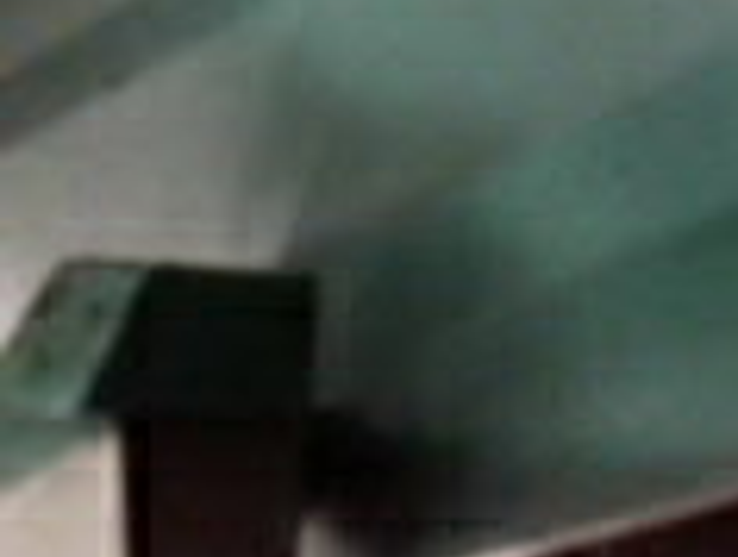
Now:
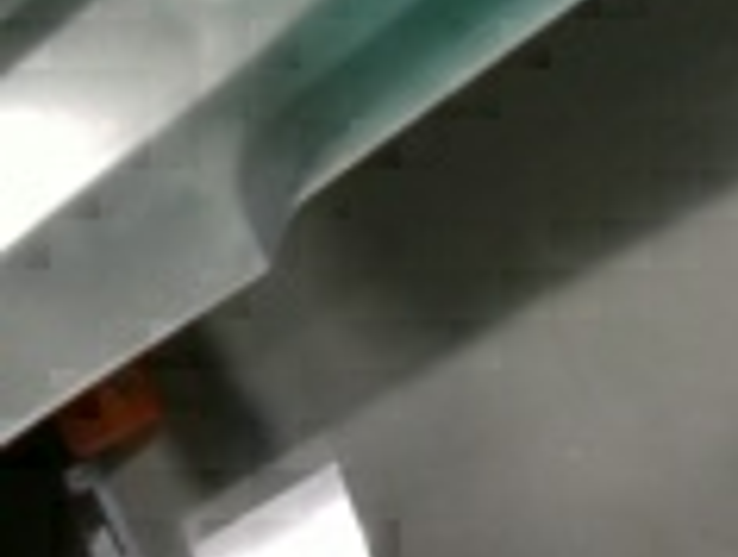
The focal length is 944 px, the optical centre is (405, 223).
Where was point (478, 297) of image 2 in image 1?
out of view
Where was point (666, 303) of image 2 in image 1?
out of view
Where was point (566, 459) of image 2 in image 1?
out of view
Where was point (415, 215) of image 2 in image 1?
out of view
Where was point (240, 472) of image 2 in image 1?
out of view
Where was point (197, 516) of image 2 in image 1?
out of view
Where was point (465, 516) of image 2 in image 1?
out of view
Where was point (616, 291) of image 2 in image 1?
out of view
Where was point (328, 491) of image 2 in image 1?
out of view
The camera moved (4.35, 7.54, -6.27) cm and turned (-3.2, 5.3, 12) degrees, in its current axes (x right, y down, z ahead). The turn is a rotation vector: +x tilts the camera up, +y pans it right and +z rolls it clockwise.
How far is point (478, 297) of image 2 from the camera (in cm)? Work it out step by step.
In image 1: out of view, so can't triangulate
Depth by eye ~ 18.2 cm
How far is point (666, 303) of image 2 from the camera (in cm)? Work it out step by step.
In image 1: out of view, so can't triangulate
Depth by eye ~ 17.0 cm
